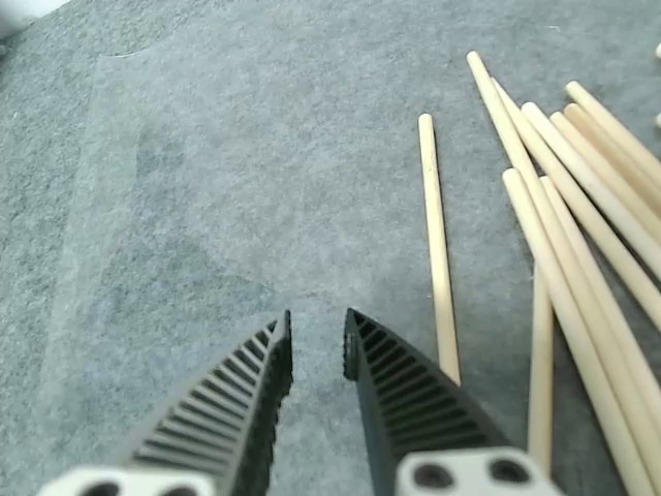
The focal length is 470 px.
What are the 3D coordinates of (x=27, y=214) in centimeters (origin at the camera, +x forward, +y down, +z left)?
(27.4, -2.0, 17.7)

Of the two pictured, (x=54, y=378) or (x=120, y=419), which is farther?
(x=54, y=378)

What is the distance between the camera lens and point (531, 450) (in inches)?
5.11

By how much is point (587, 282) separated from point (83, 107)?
0.30 metres

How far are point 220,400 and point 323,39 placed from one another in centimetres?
19.9

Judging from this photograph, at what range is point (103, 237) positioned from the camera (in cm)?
23.9

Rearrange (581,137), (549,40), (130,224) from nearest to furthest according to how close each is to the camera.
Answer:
(581,137)
(549,40)
(130,224)

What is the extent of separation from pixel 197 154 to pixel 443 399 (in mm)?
187

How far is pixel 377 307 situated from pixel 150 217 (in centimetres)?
12.9

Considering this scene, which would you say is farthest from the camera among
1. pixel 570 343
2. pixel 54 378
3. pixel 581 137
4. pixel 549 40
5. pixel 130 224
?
pixel 130 224

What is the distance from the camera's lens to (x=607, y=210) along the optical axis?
147mm

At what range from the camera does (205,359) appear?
0.18 metres

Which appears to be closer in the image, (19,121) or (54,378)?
(54,378)

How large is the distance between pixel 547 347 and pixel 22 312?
0.24m

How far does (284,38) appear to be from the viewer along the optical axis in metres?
0.25

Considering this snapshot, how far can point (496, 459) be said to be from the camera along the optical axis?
7.5 centimetres

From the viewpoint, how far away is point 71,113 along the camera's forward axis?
302 millimetres

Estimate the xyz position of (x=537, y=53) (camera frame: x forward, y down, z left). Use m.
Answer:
(0.185, -0.077, -0.083)

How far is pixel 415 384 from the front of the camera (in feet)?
0.33

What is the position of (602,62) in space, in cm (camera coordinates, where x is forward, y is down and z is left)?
(17.3, -6.9, -10.1)

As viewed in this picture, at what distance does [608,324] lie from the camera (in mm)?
132

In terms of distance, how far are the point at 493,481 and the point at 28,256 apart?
267mm

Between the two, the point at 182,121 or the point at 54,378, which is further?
the point at 182,121
